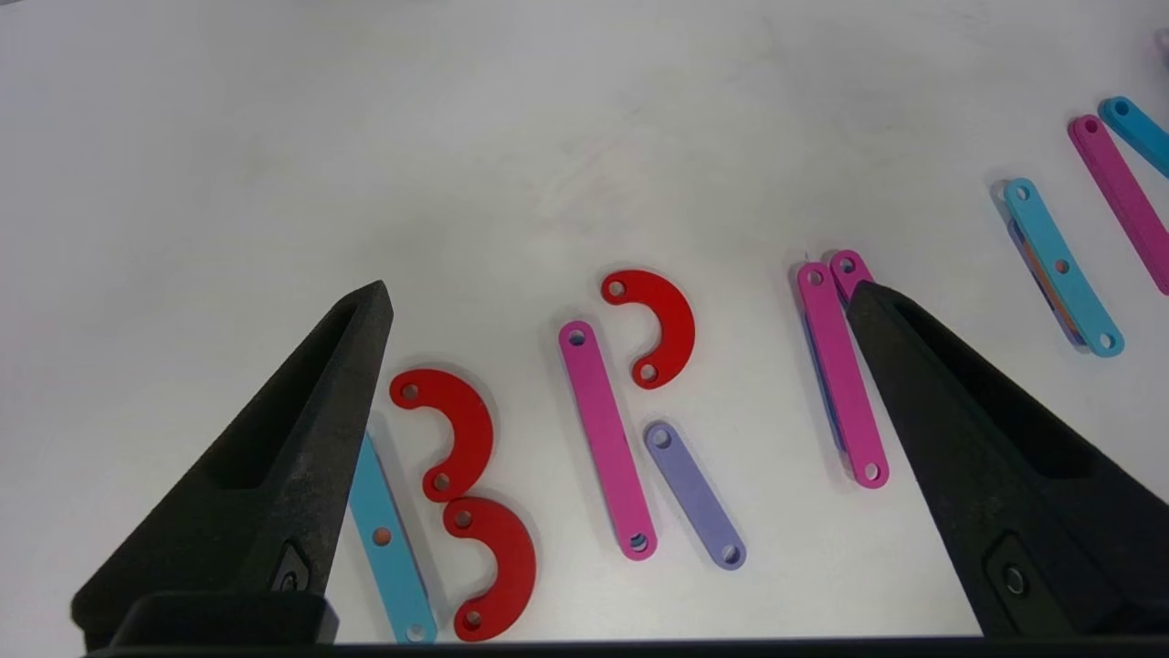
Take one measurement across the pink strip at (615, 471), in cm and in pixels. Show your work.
Physical size ≈ 13.2 cm
Opposite edges: (572, 321), (642, 560)
Size in pixels = √((642 − 572)² + (560 − 321)²) = 249 px
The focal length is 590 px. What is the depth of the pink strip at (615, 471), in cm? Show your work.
Depth = focal length × physical size / size in pixels = 590 × 13.2 / 249 = 31.3 cm
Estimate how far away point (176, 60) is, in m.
0.343
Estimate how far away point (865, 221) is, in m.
0.359
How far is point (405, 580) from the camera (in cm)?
29.4
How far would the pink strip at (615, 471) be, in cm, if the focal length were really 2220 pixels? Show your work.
Depth = focal length × physical size / size in pixels = 2220 × 13.2 / 249 = 117.7 cm
